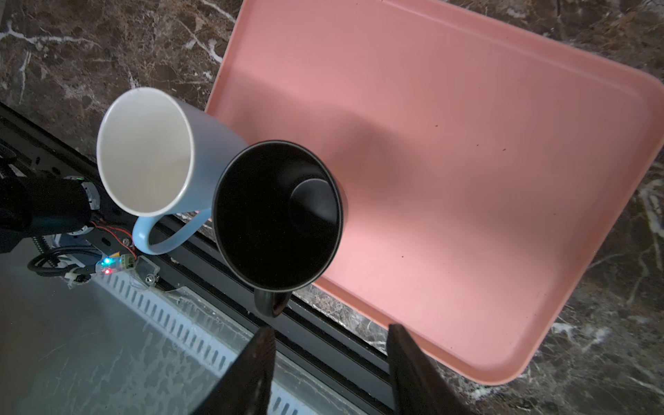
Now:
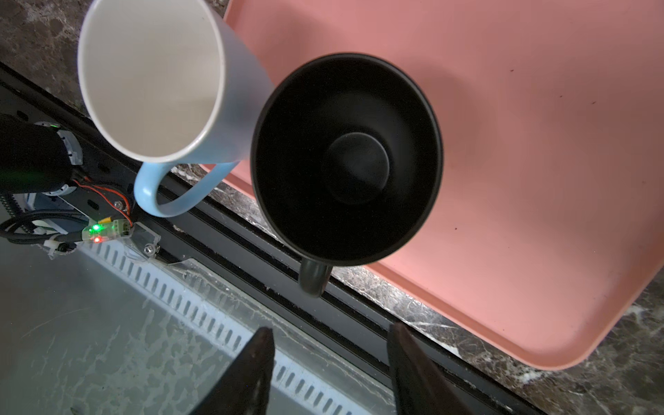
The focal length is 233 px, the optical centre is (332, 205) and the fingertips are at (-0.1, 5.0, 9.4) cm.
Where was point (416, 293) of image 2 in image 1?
[372, 315]
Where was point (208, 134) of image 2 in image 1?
[184, 194]
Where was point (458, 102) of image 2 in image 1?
[394, 151]
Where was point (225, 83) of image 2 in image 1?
[195, 159]
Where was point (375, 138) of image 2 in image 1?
[327, 182]
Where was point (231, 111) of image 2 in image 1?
[201, 176]
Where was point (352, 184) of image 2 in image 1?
[313, 221]
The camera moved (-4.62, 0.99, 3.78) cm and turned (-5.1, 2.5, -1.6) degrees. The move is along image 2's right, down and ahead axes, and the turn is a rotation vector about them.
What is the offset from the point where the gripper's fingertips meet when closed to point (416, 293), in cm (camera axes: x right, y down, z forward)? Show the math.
Match in image 1: (372, 315)
Lens distortion: small
Without the rotation = (372, 315) rotated by (5.1, -2.5, 1.6) degrees = (358, 291)
Parallax in x = 358 - 416 = -58 px
Pixels from centre = 358 - 332 = 26 px
Depth = (focal length × move right - pixels from centre × move ahead) / parallax = (233 × (-4.62) - 26 × 3.78) / (-58) = (-1076.46 - 98.28) / (-58) = -1174.74 / (-58) = 20.3 cm
Right of the camera ≈ 7.3 cm
Down from the camera ≈ 7.2 cm
Offset = (right, down, depth) - fingertips = (7.3, 7.2, 20.3) - (-0.1, 5.0, 9.4) = (7.4, 2.2, 10.9) cm
If I closed now, would that point be between the fingertips? no
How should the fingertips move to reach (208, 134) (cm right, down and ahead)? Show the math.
Match in image 1: (184, 194)
Lens distortion: small
Without the rotation = (184, 194) rotated by (5.1, -2.5, 1.6) degrees = (169, 168)
Parallax in x = 169 - 208 = -39 px
Pixels from centre = 169 - 332 = -163 px
Depth = (focal length × move right - pixels from centre × move ahead) / parallax = (233 × (-4.62) - (-163) × 3.78) / (-39) = (-1076.46 - (-616.14)) / (-39) = -460.32 / (-39) = 11.8 cm
Right of the camera = (x - centre x) × depth / focal length = (208 - 332) × 11.8 / 233 = -6.3 cm
Down from the camera = (y - centre y) × depth / focal length = (134 - 205) × 11.8 / 233 = -3.6 cm
Offset = (right, down, depth) - fingertips = (-6.3, -3.6, 11.8) - (-0.1, 5.0, 9.4) = (-6.2, -8.6, 2.4) cm
If I closed now, would that point be between the fingertips? no
